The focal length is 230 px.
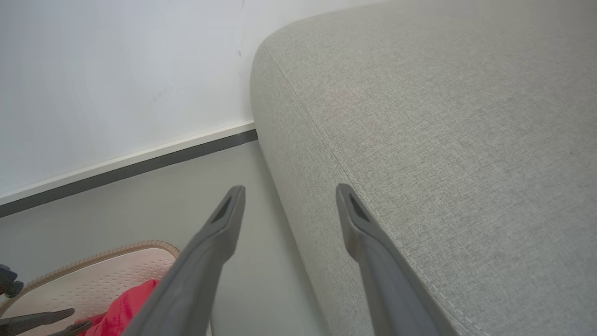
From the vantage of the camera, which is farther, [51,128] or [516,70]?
[51,128]

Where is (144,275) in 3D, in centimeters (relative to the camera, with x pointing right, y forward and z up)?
(-28.9, 41.5, -16.6)

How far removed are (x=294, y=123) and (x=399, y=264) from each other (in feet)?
0.751

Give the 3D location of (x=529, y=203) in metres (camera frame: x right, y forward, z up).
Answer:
(0.156, 0.149, -0.012)

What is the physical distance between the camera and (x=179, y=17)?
1.401 ft

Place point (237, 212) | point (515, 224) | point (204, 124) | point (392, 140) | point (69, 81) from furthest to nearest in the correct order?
point (204, 124), point (69, 81), point (392, 140), point (515, 224), point (237, 212)

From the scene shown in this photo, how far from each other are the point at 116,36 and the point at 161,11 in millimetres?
97

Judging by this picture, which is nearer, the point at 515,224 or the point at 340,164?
the point at 515,224

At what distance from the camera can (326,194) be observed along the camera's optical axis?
0.223 meters

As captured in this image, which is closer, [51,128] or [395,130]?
[395,130]

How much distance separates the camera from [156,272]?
416 mm

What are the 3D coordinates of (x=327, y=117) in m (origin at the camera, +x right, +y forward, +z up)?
(0.029, 0.243, 0.073)

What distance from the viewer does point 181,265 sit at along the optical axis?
0.231ft

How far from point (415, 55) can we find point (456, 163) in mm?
148

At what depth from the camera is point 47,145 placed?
19.54 inches

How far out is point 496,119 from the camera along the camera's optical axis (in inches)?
7.30

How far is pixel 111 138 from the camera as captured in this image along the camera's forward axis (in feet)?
1.786

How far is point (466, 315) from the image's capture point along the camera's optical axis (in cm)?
13.9

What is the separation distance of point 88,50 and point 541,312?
699 millimetres

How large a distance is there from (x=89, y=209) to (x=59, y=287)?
287 millimetres

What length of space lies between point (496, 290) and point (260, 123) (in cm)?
35.3

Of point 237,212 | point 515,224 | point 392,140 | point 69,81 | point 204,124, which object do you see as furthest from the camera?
point 204,124

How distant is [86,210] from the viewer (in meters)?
0.571
